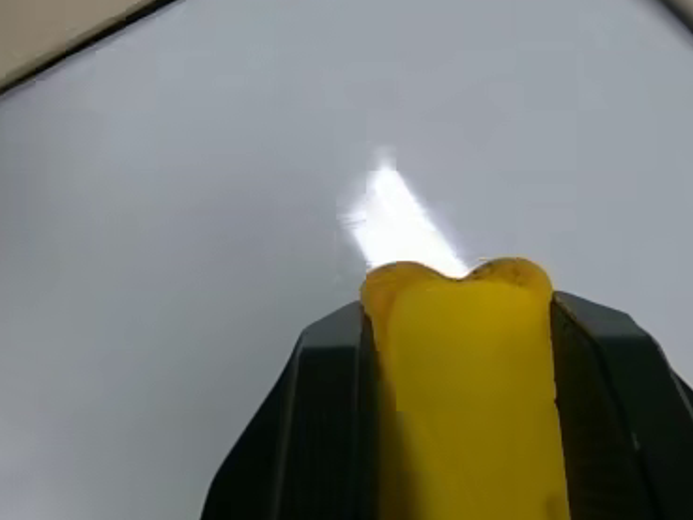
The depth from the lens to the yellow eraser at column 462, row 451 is 8.7 centimetres.
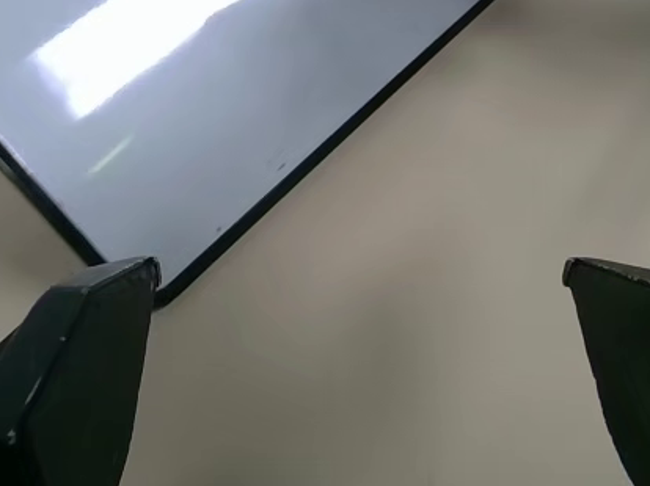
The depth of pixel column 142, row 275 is 9.8 centimetres.
